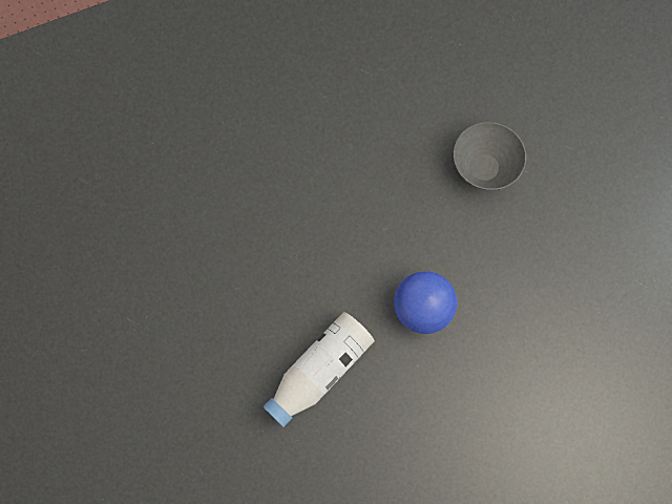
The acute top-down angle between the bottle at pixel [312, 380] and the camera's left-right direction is 47 degrees.
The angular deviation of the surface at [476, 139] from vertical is 36 degrees.
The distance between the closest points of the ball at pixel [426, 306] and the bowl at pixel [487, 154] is 10.9cm.
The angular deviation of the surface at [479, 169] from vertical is 89 degrees.
